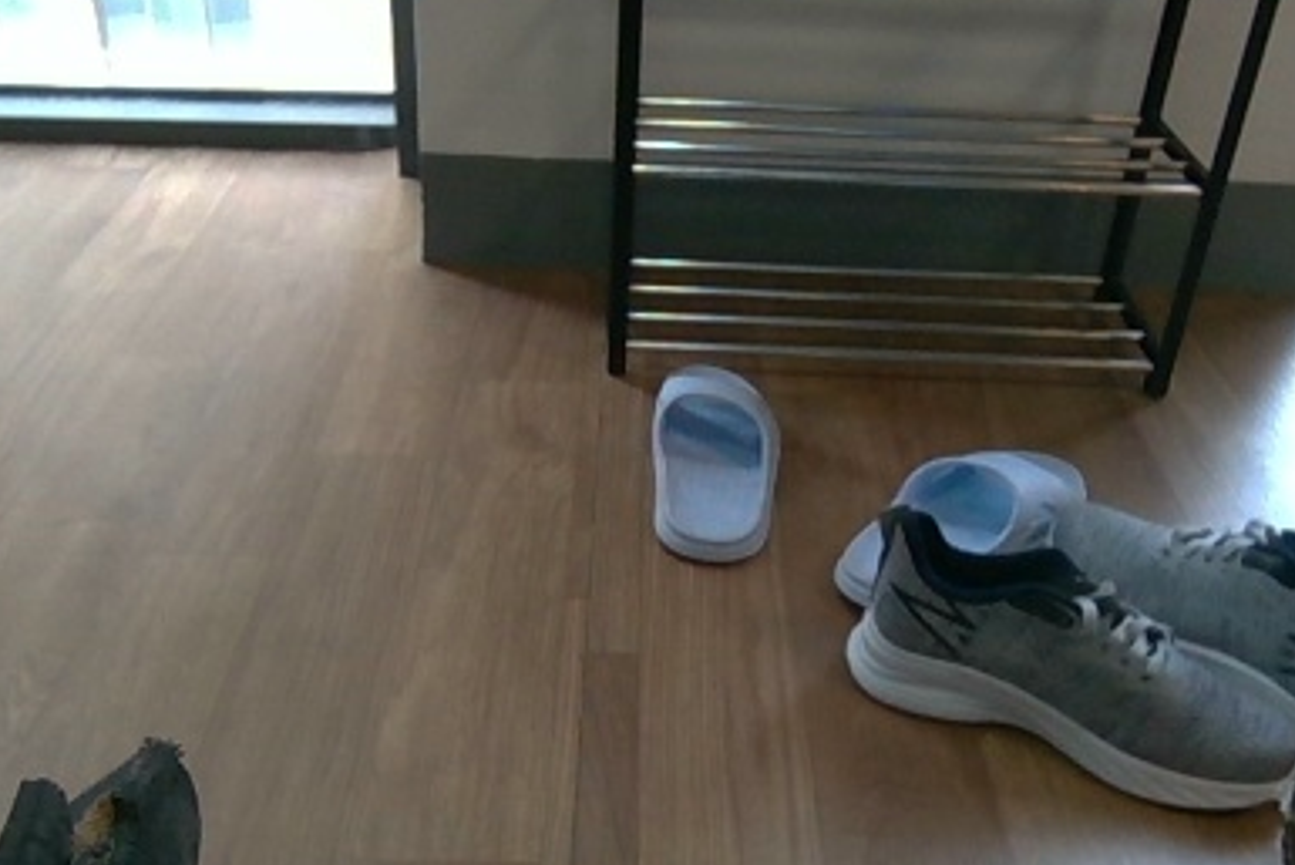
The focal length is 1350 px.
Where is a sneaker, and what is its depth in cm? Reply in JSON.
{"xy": [1017, 641], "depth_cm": 78.5}
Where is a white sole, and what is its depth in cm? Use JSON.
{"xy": [926, 688], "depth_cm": 82.1}
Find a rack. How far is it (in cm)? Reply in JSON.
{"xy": [761, 311], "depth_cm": 132.3}
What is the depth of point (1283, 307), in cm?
133.2
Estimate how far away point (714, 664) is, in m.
0.868
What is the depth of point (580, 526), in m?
0.998
